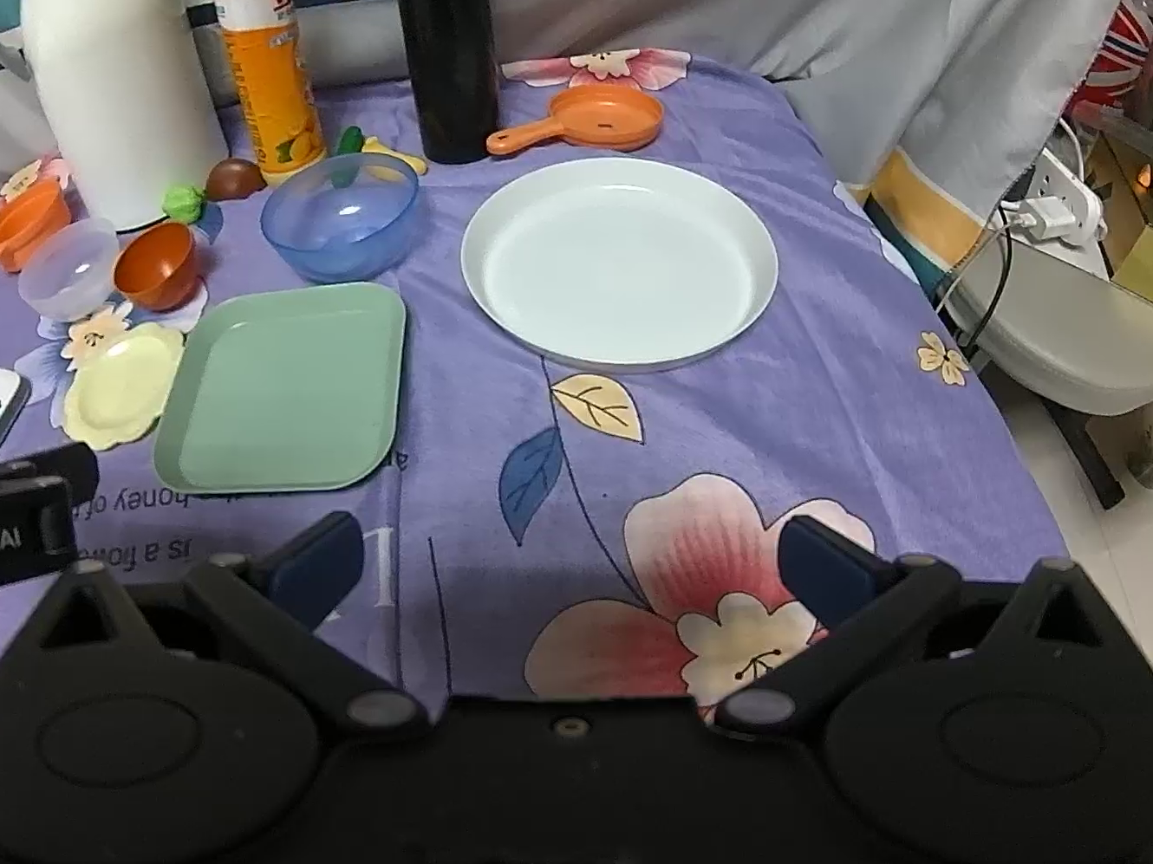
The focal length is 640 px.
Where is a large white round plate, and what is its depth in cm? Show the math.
Location: (619, 261)
Endpoints: (459, 256), (777, 266)
Apparent size = √((777 - 459)² + (266 - 256)²) = 318 px
Actual size ≈ 19.0 cm
Distance from the camera = focal length · actual size / apparent size = 640 · 19.0 / 318 = 38.2 cm
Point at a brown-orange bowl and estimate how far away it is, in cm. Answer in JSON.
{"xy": [159, 265], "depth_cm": 37.9}
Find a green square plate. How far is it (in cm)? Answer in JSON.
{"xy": [289, 391], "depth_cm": 33.2}
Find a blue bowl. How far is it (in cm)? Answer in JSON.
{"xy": [339, 217], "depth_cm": 43.0}
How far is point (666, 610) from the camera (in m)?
0.254
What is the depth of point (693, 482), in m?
0.293
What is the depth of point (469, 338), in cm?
35.3
